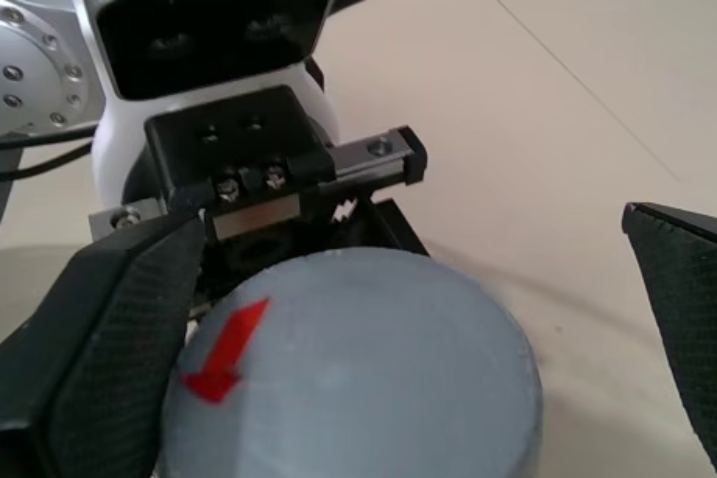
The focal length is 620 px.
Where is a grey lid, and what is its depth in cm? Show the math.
Position in the image: (377, 424)
Endpoints: (167, 397), (540, 397)
Size in pixels = 540 − 167 = 373 px
True size ≈ 4.8 cm
Distance = focal length × true size ÷ size in pixels = 620 × 4.8 ÷ 373 = 8.0 cm
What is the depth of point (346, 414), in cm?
7.5
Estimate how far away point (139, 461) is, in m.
0.07
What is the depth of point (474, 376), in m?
0.08
